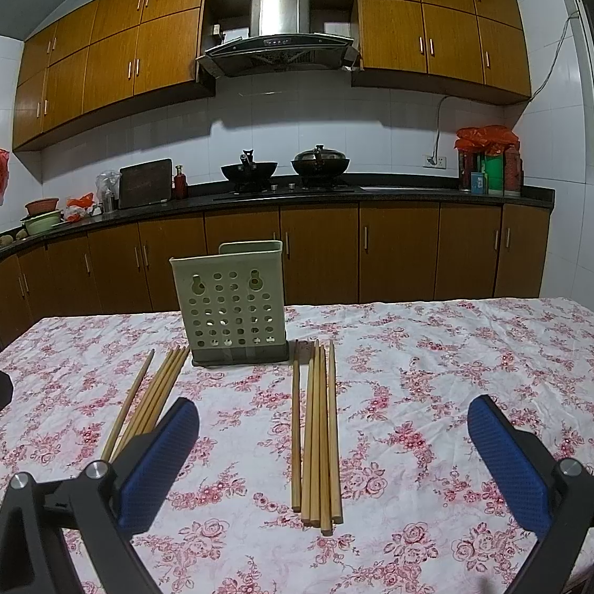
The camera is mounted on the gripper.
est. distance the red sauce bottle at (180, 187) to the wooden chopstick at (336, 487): 213.1 centimetres.
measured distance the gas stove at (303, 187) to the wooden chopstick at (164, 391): 158.8 centimetres.
